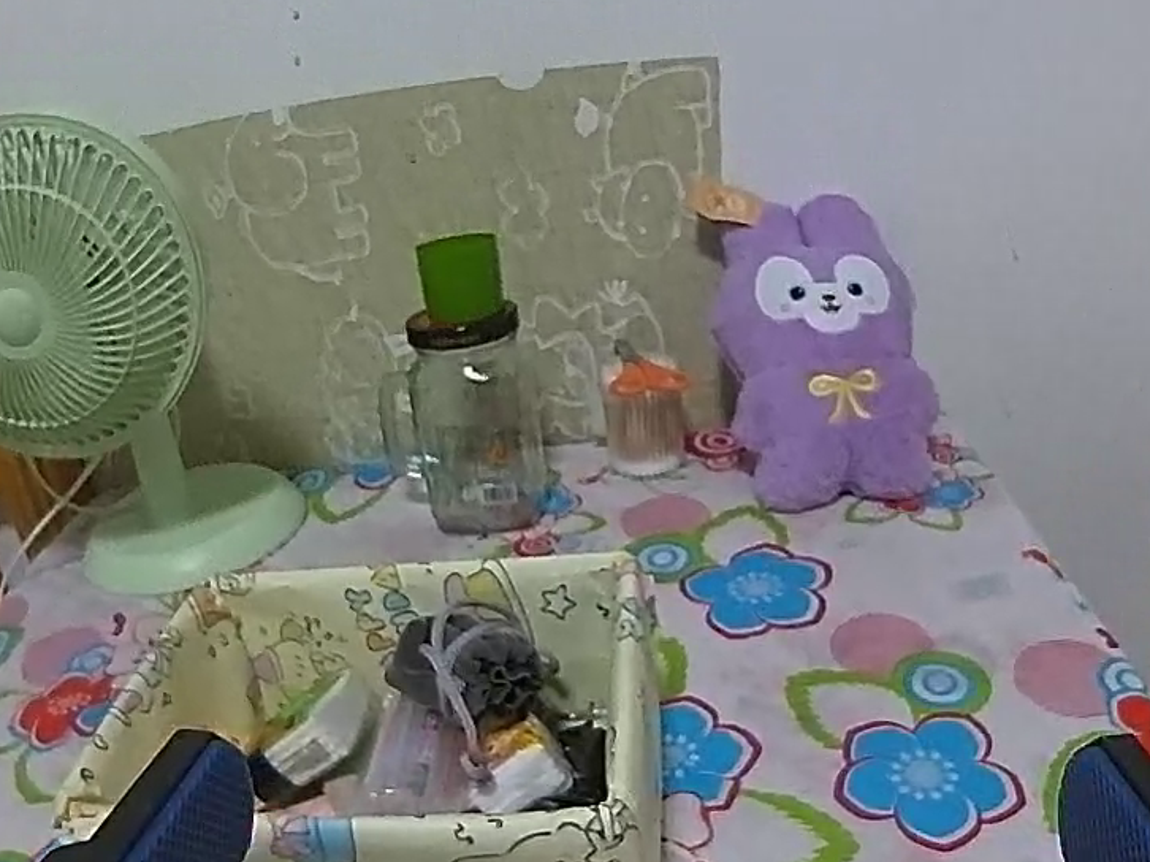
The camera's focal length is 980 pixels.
Where would you grab the purple plush rabbit, its right or left side, to pull it in toward the middle of the image?
A. right B. left
B.
Looking at a transparency of this image from its reverse side, is the purple plush rabbit to the left or right?
A. right B. left
B.
